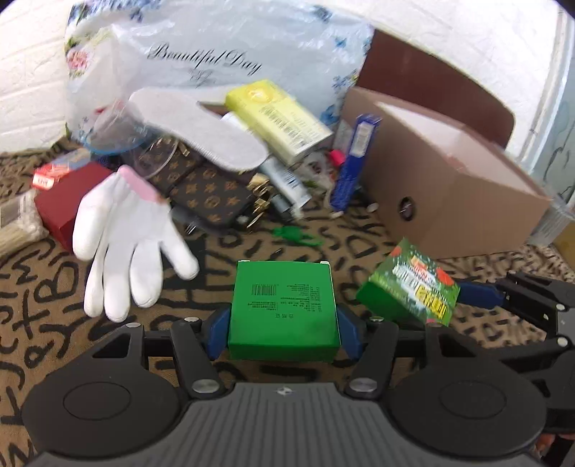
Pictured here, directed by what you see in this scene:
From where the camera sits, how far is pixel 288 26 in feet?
0.955

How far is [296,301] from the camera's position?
139mm

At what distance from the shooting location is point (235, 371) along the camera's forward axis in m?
0.147

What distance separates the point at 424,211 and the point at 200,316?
0.727 ft

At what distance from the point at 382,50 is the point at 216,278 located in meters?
0.427

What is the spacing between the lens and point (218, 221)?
0.218 m

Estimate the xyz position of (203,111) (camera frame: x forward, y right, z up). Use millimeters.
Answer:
(270, -92, 151)

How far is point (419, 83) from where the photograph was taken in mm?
377

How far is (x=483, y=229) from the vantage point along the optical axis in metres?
0.255

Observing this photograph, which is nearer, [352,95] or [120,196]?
[120,196]

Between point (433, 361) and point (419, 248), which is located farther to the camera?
point (419, 248)

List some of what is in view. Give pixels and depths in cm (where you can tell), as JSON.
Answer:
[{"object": "plain green box", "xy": [284, 316], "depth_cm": 13.3}, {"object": "desk", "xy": [54, 287]}, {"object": "cardboard box", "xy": [449, 194], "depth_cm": 20.3}]

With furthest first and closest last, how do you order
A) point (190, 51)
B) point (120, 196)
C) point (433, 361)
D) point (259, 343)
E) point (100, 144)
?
point (190, 51) > point (100, 144) > point (120, 196) > point (259, 343) > point (433, 361)

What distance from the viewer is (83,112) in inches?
12.20

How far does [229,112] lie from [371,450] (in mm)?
321

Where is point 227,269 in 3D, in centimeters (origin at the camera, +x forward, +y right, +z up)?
(20.6, -4.4, -2.1)

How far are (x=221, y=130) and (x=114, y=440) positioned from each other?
27.5 centimetres

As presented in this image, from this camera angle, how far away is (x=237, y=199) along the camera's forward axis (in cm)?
23.0
